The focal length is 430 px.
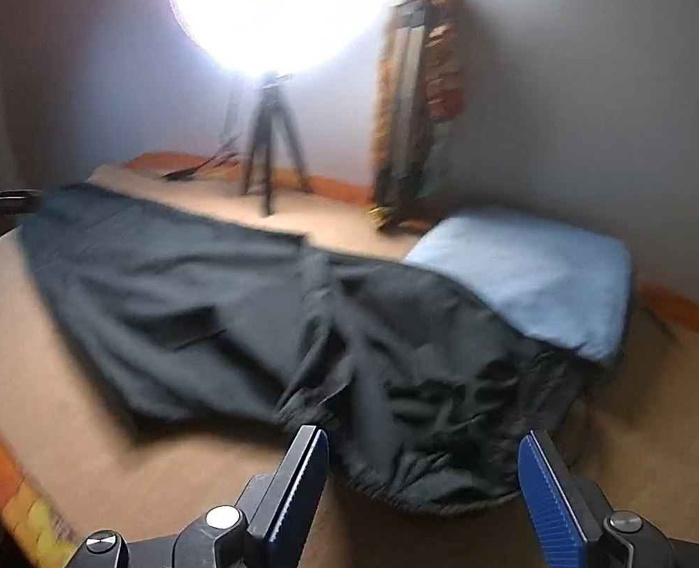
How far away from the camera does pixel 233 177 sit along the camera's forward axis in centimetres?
70.3

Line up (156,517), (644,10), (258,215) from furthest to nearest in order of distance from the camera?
(258,215) → (644,10) → (156,517)

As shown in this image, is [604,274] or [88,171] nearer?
[604,274]

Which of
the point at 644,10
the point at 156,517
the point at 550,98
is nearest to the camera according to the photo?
the point at 156,517

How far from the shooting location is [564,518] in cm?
7.0

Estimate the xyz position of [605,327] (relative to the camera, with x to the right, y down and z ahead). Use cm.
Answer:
(23.5, 3.7, 34.9)

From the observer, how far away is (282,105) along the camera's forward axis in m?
0.554

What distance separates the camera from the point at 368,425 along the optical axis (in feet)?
1.017

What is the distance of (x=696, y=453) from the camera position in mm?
285

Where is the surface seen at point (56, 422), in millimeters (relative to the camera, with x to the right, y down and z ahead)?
(-267, 113, 308)

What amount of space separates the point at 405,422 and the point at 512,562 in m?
0.134

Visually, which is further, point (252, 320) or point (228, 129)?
point (228, 129)

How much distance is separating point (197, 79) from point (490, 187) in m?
0.555

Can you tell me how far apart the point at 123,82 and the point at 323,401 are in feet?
2.894

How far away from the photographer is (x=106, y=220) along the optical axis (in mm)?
588

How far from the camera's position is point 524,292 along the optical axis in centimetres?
41.2

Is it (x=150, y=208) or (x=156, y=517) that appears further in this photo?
(x=150, y=208)

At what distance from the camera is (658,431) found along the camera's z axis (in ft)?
1.017

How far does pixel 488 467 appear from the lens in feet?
0.883

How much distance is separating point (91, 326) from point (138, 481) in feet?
0.615

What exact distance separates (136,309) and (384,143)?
0.370 m

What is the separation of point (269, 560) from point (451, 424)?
0.258 meters

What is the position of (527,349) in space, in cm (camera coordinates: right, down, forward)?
(14.7, 5.4, 33.7)
